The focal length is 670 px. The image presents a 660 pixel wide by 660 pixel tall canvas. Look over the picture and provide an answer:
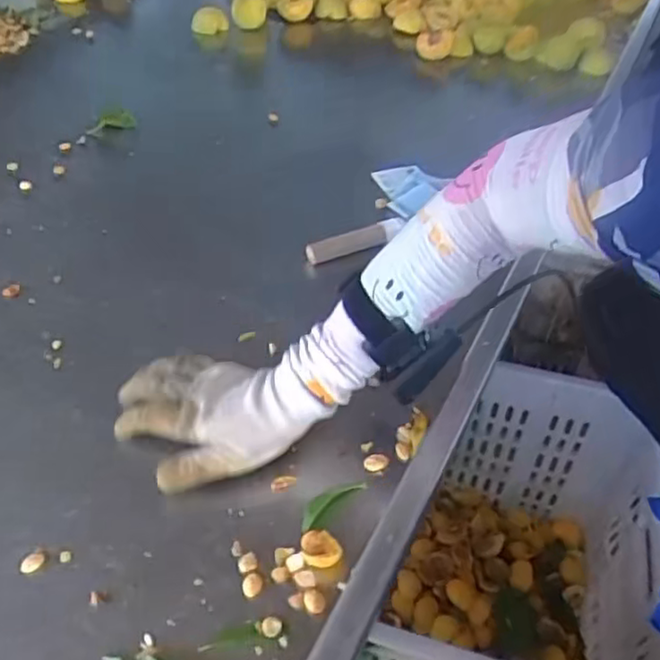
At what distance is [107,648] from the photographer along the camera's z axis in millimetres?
414

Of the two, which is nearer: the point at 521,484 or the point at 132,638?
the point at 132,638

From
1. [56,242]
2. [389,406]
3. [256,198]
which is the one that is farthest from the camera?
[256,198]

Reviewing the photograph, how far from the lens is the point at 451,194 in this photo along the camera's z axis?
445 millimetres

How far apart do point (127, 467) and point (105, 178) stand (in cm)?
50.6

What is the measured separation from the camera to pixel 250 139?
3.148ft

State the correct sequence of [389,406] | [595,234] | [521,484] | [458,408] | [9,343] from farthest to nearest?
1. [521,484]
2. [9,343]
3. [389,406]
4. [458,408]
5. [595,234]

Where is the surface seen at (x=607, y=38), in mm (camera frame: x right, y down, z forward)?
(459, -481, 1109)

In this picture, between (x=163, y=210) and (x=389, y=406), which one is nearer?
(x=389, y=406)

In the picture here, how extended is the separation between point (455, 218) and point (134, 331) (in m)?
0.337

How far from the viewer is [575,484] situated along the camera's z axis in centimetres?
86.2

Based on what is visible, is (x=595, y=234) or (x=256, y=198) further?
(x=256, y=198)

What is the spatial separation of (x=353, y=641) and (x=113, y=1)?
68.62 inches

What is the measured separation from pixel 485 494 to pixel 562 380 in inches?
9.53

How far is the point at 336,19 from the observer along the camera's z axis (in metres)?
1.275

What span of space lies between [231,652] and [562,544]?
629 millimetres

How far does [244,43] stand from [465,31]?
1.263 feet

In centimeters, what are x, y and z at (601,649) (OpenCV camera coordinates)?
(29.8, 35.1, 73.7)

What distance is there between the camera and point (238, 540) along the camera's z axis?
1.539ft

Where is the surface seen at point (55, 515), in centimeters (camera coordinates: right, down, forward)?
(-20.2, 13.6, 48.7)

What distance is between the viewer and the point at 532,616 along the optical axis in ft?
2.643

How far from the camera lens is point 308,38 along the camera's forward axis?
4.308ft

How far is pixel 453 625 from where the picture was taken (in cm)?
79.6
